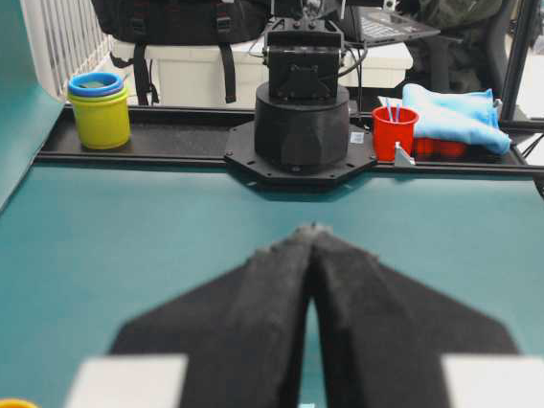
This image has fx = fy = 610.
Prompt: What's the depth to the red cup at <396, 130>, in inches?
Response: roughly 32.1in

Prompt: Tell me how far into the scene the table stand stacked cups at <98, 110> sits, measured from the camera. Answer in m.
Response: roughly 0.835m

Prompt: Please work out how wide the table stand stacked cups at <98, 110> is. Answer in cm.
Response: roughly 7.4cm

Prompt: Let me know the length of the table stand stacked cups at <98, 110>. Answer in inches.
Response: roughly 4.7in

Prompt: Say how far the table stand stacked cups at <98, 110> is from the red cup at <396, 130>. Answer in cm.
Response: roughly 40.7cm

